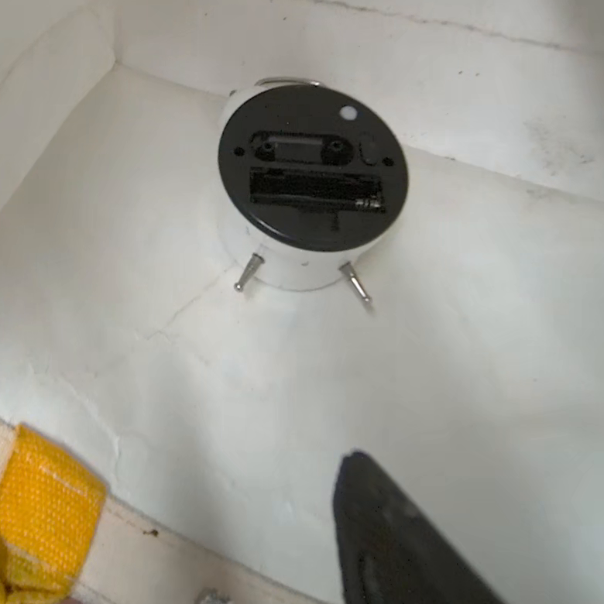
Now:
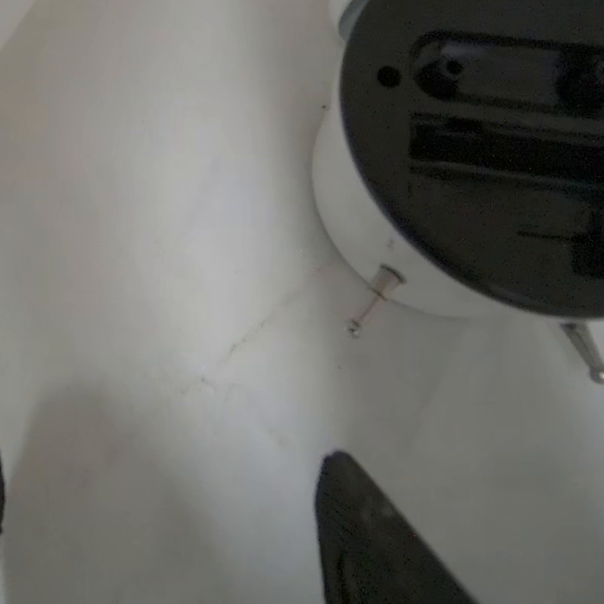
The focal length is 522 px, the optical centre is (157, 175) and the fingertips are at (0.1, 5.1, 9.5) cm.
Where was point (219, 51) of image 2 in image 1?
[160, 153]
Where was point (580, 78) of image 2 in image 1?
[326, 149]
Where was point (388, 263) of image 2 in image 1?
[254, 251]
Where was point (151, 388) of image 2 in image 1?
[130, 335]
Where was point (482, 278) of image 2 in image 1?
[286, 237]
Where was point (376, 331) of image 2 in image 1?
[259, 301]
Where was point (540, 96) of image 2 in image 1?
[305, 159]
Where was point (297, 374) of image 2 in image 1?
[214, 327]
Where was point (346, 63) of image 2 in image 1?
[219, 146]
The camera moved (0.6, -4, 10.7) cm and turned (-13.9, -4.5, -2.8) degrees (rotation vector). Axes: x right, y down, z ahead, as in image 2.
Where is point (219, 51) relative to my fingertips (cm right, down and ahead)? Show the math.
Match in image 1: (160, 153)
Lens distortion: small, but non-square pixels can throw off triangulation
Depth by eye ≈ 15.8 cm
Right of the camera ≈ 1.9 cm
Down from the camera ≈ -3.5 cm
From the fingertips = (right, down, depth) - fingertips = (1.9, -3.5, 15.8) - (0.1, 5.1, 9.5) = (1.8, -8.6, 6.3) cm
If I closed now, would that point be between the fingertips? no
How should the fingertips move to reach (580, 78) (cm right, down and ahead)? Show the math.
Match in image 1: (326, 149)
Lens distortion: small
With the camera's turn undone = (326, 149) rotated by (13.9, 4.5, 2.8) degrees = (385, 25)
Parallax in x = 385 - 580 = -195 px
Pixels from centre = 385 - 157 = 228 px
Depth = (focal length × move right - pixels from centre × move ahead) / parallax = (522 × 0.6 - 228 × 10.7) / (-195) = (313.2 - 2439.6) / (-195) = -2126.4 / (-195) = 10.9 cm
Right of the camera = (x - centre x) × depth / focal length = (580 - 157) × 10.9 / 522 = 8.8 cm
Down from the camera = (y - centre y) × depth / focal length = (78 - 175) × 10.9 / 522 = -2.0 cm
From the fingertips = (right, down, depth) - fingertips = (8.8, -2.0, 10.9) - (0.1, 5.1, 9.5) = (8.7, -7.1, 1.4) cm
If I closed now, would that point be between the fingertips? no
